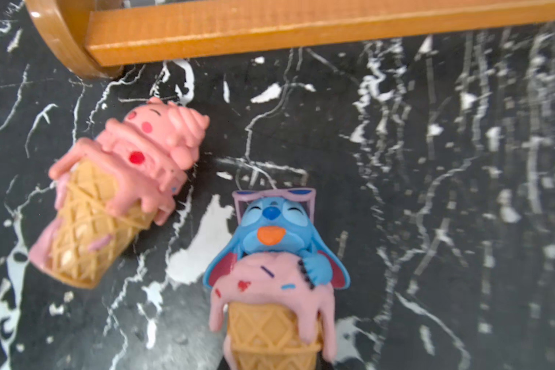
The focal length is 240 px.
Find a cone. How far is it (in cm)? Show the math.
Position in the image: (276, 361)
Edges: (237, 363), (315, 363)
Apparent size = 315 - 237 = 78 px
Real size ~ 2.2 cm
Depth = focal length * real size / apparent size = 240 * 2.2 / 78 = 6.8 cm
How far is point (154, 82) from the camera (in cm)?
12.5
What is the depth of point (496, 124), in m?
0.121
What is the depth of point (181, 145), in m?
0.090
